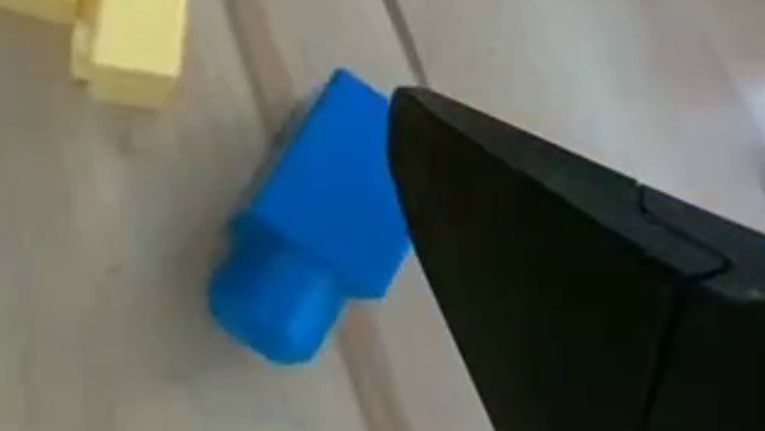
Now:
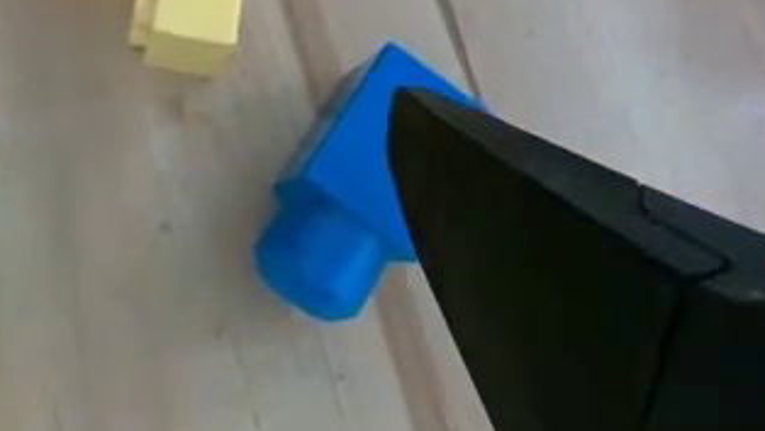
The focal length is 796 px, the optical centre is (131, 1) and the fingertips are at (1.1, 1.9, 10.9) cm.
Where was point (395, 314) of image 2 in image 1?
[358, 353]
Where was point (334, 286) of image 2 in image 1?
[290, 328]
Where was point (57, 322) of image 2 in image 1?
[3, 372]
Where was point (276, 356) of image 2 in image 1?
[233, 402]
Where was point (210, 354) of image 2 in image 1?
[164, 401]
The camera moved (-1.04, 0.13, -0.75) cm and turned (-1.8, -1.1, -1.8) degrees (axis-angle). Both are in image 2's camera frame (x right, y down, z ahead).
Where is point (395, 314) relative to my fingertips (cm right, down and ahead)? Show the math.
Match in image 1: (358, 353)
Lens distortion: small
Corrected for the turn = (358, 353) rotated by (1.8, 1.1, 1.8) degrees = (361, 332)
Parallax in x = 361 - 395 = -34 px
Pixels from centre = 361 - 131 = 230 px
Depth = (focal length * move right - pixels from centre * move ahead) / parallax = (796 * (-1.04) - 230 * (-0.75)) / (-34) = (-827.84 - (-172.5)) / (-34) = -655.34 / (-34) = 19.3 cm
Right of the camera = (x - centre x) * depth / focal length = (395 - 131) * 19.3 / 796 = 6.4 cm
Down from the camera = (y - centre y) * depth / focal length = (314 - 1) * 19.3 / 796 = 7.6 cm
From the fingertips = (right, down, depth) - fingertips = (6.4, 7.6, 19.3) - (1.1, 1.9, 10.9) = (5.3, 5.7, 8.4) cm
Is that point where the fingertips would close? no
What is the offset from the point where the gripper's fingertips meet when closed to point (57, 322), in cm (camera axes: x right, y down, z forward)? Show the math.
Match in image 1: (3, 372)
Lens distortion: small
Corrected for the turn = (3, 372) rotated by (1.8, 1.1, 1.8) degrees = (9, 337)
Parallax in x = 9 - 57 = -48 px
Pixels from centre = 9 - 131 = -122 px
Depth = (focal length * move right - pixels from centre * move ahead) / parallax = (796 * (-1.04) - (-122) * (-0.75)) / (-48) = (-827.84 - 91.5) / (-48) = -919.34 / (-48) = 19.2 cm
Right of the camera = (x - centre x) * depth / focal length = (57 - 131) * 19.2 / 796 = -1.8 cm
Down from the camera = (y - centre y) * depth / focal length = (322 - 1) * 19.2 / 796 = 7.7 cm
From the fingertips = (right, down, depth) - fingertips = (-1.8, 7.7, 19.2) - (1.1, 1.9, 10.9) = (-2.9, 5.8, 8.3) cm
Is that point where the fingertips would close? no
